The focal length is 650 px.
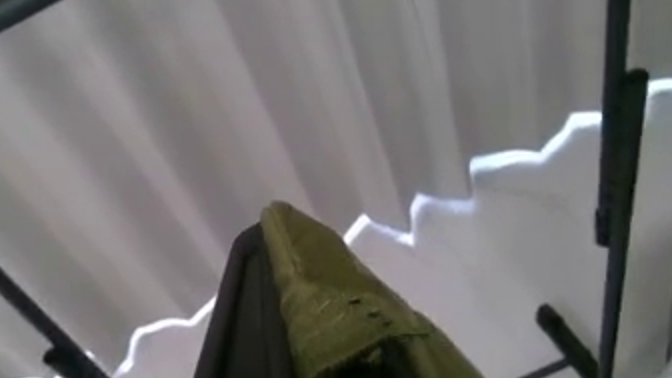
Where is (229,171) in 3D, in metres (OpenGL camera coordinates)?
(-0.240, 0.039, -1.439)

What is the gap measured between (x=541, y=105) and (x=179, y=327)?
1040mm

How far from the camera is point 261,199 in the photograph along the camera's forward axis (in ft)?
4.903

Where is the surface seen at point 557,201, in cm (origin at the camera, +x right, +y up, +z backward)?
(51.2, -3.5, -163.4)

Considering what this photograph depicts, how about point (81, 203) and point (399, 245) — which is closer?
point (81, 203)

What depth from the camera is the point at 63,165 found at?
1.257 m

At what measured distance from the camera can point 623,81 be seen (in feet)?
2.571

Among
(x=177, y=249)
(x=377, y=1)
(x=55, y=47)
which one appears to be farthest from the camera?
(x=177, y=249)

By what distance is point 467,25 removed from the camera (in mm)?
1436

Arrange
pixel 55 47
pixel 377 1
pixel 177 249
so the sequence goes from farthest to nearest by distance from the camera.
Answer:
pixel 177 249, pixel 377 1, pixel 55 47

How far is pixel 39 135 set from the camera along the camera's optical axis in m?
1.199

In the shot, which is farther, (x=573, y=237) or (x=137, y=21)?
(x=573, y=237)

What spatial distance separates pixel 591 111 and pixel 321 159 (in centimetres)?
68.8

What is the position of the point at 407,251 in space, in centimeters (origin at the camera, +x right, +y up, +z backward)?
(17.0, -15.7, -163.6)

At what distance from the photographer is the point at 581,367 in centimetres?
131.8

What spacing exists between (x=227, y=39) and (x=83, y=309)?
2.439 feet

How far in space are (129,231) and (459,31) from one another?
82.8cm

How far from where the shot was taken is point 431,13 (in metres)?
1.369

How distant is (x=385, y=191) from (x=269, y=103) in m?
0.397

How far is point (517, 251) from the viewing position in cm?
156.3

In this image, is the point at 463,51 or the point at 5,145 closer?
the point at 5,145

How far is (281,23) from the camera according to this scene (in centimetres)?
127.0

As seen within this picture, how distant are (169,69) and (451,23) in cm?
58.3
